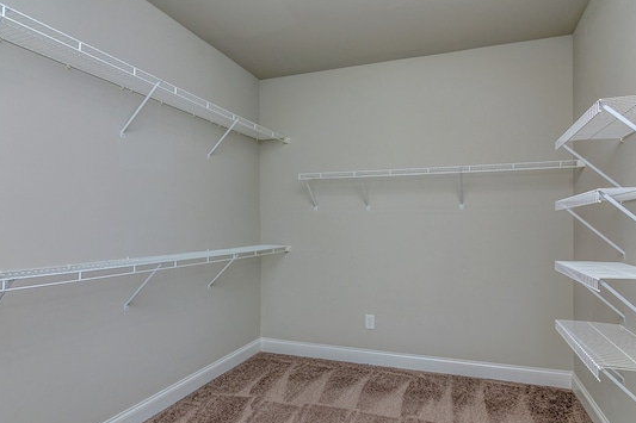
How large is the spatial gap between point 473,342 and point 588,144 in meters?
1.49

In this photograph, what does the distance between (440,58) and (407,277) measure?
5.41ft

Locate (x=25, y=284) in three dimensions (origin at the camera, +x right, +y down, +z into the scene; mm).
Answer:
(-1215, 307, 1554)

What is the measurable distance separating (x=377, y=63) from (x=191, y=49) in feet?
4.44

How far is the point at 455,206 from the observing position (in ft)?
8.41

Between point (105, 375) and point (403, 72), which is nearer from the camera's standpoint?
point (105, 375)

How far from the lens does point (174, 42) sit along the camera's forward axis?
2314 millimetres

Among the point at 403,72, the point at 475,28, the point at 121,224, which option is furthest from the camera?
the point at 403,72

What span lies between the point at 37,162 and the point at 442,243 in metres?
2.37

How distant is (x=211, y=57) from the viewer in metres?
2.63

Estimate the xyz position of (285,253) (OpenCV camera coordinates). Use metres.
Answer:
(-0.27, 0.36, 3.08)

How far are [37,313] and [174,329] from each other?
80 cm

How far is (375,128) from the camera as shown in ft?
9.24

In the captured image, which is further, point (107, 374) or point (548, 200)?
point (548, 200)

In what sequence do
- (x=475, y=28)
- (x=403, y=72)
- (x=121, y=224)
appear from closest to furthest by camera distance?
(x=121, y=224) < (x=475, y=28) < (x=403, y=72)

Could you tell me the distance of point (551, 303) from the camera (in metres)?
2.30

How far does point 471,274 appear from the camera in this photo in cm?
250

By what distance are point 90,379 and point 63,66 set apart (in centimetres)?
146

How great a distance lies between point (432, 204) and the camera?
103 inches

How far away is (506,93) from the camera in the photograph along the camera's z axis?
8.07 feet

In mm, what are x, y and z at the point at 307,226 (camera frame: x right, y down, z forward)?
(-83, 135, 3013)

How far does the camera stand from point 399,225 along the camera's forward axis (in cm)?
271

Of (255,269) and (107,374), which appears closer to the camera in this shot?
(107,374)
